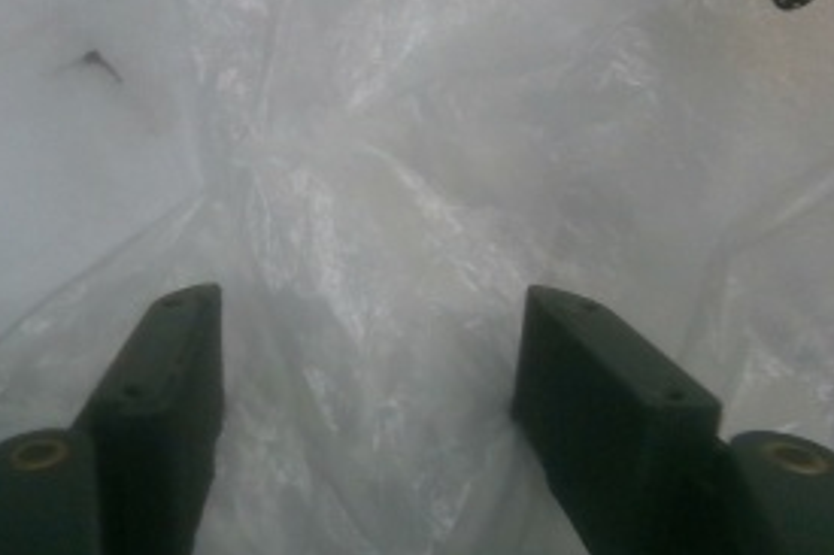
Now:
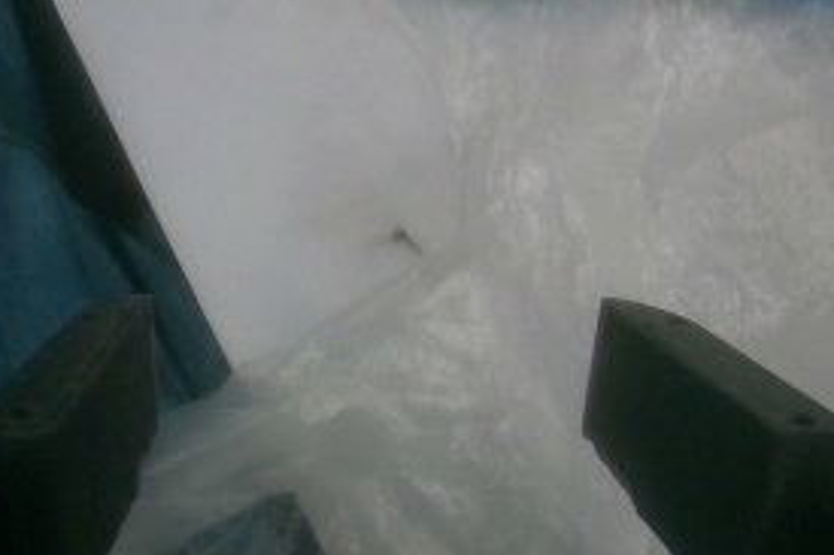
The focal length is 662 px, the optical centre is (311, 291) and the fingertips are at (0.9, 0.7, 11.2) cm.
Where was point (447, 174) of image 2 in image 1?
out of view
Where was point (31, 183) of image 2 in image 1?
out of view
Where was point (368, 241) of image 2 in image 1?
[56, 64]
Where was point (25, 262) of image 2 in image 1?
out of view
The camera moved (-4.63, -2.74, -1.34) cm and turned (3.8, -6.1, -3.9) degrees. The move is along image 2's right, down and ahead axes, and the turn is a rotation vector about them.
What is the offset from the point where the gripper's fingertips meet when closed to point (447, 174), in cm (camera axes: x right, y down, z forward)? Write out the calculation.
Match in image 1: out of view, so can't triangulate
Depth by eye ≈ 15.4 cm
Right of the camera = (x - centre x) × depth / focal length = (447 - 311) × 15.4 / 662 = 3.2 cm
Down from the camera = (y - centre y) × depth / focal length = (174 - 291) × 15.4 / 662 = -2.7 cm
Offset = (right, down, depth) - fingertips = (3.2, -2.7, 15.4) - (0.9, 0.7, 11.2) = (2.3, -3.4, 4.2) cm
Would the fingertips close on that exact spot? no
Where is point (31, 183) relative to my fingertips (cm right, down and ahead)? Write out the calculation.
Match in image 1: out of view, so can't triangulate
Depth by eye ≈ 22.2 cm
Right of the camera = (x - centre x) × depth / focal length = (31 - 311) × 22.2 / 662 = -9.4 cm
Down from the camera = (y - centre y) × depth / focal length = (183 - 291) × 22.2 / 662 = -3.6 cm
Offset = (right, down, depth) - fingertips = (-9.4, -3.6, 22.2) - (0.9, 0.7, 11.2) = (-10.3, -4.3, 11.0) cm
Would the fingertips close on that exact spot? no
